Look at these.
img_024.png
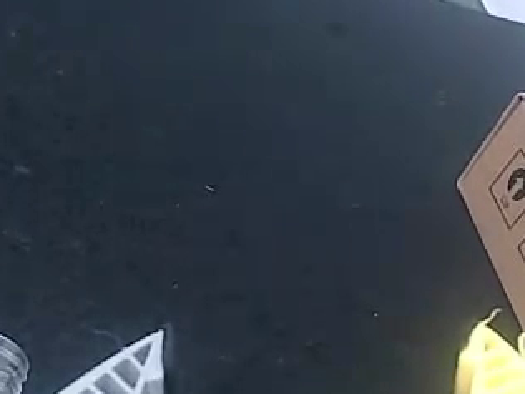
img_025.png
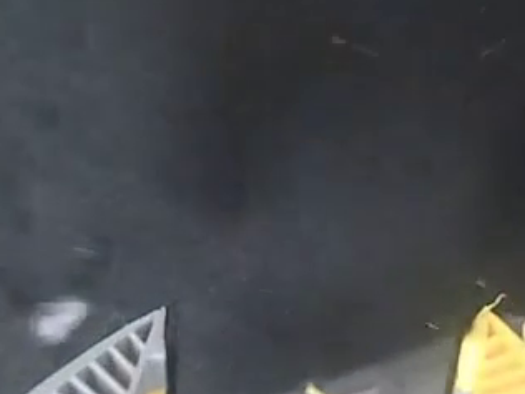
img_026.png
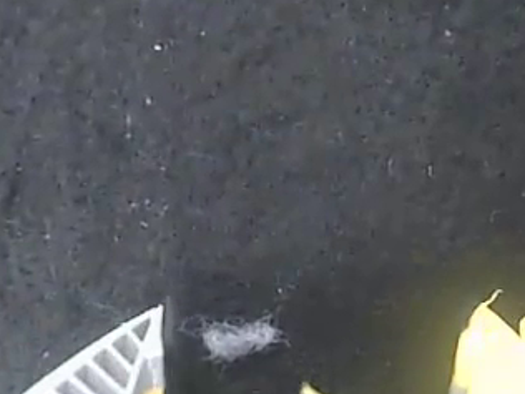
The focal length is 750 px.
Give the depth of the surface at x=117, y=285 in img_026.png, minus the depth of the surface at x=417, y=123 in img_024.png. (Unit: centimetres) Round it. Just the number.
-28
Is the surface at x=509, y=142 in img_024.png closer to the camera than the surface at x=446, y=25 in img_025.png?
no
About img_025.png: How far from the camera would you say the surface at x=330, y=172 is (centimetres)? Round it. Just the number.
14
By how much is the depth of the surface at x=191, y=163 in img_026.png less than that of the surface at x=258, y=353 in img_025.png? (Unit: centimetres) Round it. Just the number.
2
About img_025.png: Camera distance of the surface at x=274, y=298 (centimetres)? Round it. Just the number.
15
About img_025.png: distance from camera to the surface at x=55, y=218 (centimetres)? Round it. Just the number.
14
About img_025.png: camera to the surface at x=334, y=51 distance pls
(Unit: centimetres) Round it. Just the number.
13
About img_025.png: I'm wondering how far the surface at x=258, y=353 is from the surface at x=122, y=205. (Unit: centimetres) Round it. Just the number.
4
